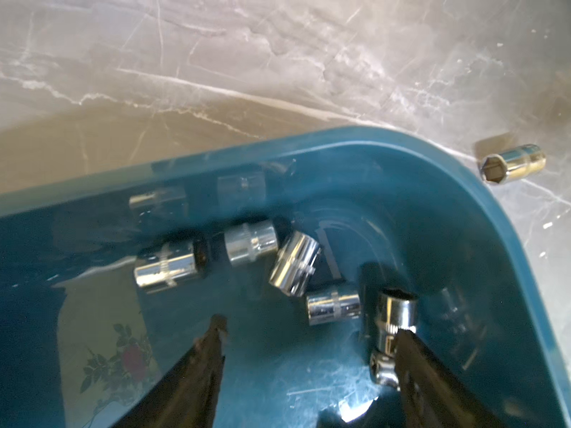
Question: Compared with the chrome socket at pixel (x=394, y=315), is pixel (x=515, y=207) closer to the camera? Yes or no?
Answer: no

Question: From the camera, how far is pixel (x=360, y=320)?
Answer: approx. 121 mm

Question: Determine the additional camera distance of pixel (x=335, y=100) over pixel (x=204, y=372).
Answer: approx. 46 mm

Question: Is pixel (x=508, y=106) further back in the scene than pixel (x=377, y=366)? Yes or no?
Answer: yes

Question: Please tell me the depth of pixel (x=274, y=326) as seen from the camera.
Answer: approx. 121 mm

